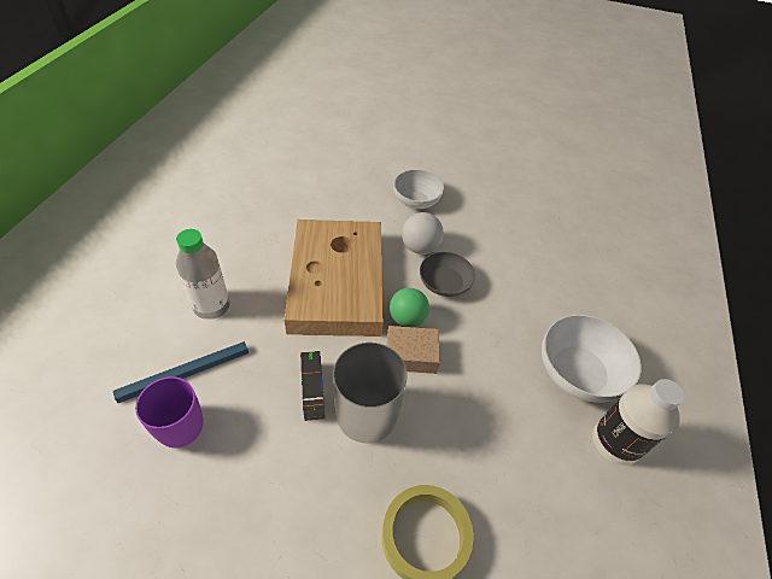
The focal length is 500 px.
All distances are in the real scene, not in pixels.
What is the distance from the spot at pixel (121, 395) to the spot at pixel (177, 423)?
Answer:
124 millimeters
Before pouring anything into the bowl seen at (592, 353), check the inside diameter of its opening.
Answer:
123 millimeters
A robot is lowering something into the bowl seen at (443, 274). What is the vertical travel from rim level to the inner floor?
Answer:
20 millimeters
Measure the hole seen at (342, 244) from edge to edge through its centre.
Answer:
35 millimeters
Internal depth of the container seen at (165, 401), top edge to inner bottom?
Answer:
63 millimeters
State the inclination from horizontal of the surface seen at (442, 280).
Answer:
0°
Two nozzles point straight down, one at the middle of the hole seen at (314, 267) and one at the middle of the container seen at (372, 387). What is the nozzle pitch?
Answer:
229 millimeters
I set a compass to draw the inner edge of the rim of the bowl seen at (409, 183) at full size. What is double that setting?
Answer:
84 millimeters
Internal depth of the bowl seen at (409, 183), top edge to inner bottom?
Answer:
32 millimeters
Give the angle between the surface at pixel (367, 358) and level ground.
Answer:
89°
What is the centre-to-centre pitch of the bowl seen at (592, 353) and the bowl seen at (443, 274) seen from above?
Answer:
233 millimeters
